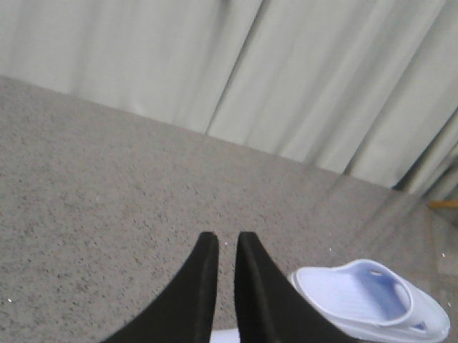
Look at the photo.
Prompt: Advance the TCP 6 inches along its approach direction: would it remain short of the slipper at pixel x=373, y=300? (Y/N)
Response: Y.

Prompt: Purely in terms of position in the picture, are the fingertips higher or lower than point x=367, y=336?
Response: Higher.

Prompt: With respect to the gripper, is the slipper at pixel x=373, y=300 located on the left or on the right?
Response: Right.

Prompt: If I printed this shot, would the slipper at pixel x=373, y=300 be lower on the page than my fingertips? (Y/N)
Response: Y.

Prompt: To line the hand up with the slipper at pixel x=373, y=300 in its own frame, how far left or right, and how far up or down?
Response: 7.4 inches to the right, then 10.3 inches down.

